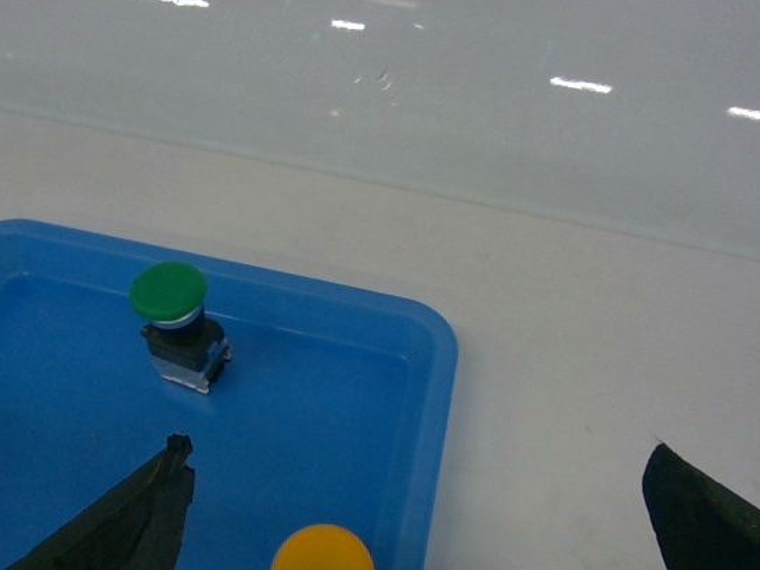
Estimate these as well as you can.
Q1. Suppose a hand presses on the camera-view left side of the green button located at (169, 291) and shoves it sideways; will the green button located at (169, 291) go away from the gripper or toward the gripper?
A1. toward the gripper

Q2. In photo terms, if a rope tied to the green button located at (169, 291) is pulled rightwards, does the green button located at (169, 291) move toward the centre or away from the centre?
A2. toward the centre

